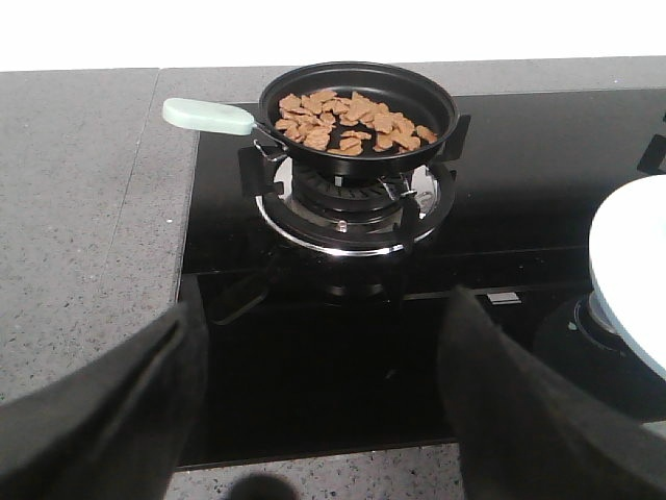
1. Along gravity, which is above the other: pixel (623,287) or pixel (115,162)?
pixel (623,287)
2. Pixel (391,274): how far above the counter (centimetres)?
0.0 centimetres
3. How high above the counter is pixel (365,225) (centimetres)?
1.7 centimetres
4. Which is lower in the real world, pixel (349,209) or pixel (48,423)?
pixel (349,209)
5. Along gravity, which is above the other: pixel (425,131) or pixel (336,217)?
pixel (425,131)
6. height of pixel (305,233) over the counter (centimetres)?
1.7 centimetres
